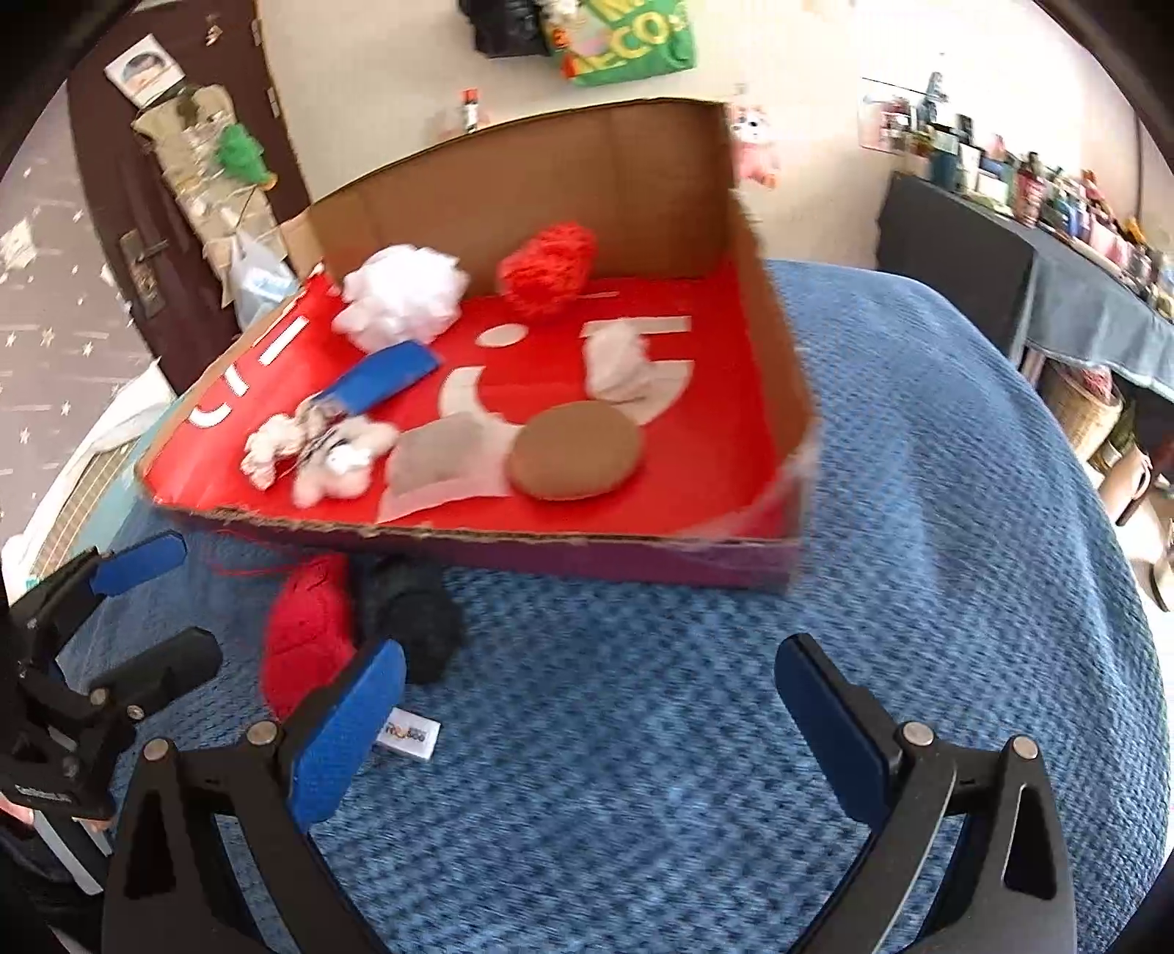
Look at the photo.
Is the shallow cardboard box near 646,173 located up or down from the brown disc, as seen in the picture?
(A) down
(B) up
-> B
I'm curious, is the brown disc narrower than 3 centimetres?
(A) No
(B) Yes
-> A
